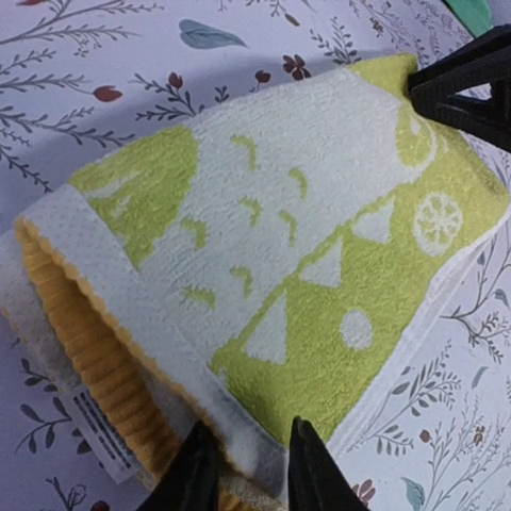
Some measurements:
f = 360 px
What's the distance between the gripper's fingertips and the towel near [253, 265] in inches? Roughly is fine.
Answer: 2 inches.
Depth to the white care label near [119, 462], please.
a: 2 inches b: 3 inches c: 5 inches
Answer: b
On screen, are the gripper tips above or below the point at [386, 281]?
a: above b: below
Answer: b
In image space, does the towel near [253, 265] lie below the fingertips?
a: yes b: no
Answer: b
